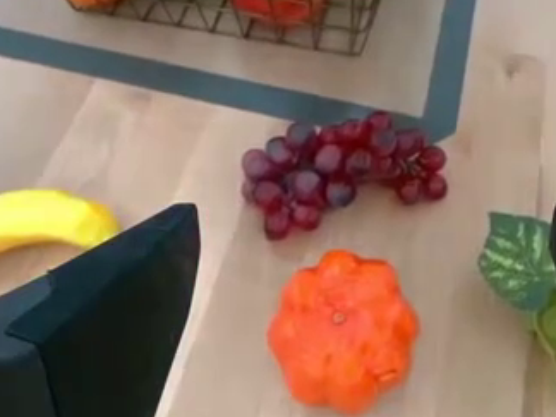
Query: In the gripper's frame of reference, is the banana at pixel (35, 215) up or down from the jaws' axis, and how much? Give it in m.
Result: Down by 0.101 m.
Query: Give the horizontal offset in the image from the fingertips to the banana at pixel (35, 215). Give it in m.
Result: Left by 0.181 m.
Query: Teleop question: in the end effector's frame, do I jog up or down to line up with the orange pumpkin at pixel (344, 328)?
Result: Down.
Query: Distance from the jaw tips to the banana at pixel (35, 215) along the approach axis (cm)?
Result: Approximately 19.3 cm.
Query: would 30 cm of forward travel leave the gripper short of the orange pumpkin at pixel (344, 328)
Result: No.
